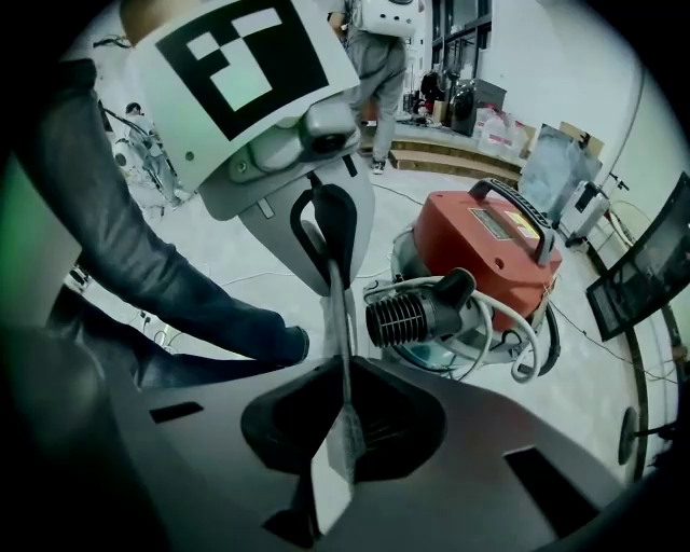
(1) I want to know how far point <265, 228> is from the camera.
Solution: 0.093 m
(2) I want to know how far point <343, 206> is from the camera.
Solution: 0.116 m
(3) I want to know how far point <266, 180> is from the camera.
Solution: 0.078 m
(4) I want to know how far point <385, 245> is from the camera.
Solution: 0.768 m
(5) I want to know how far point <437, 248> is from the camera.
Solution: 0.176 m
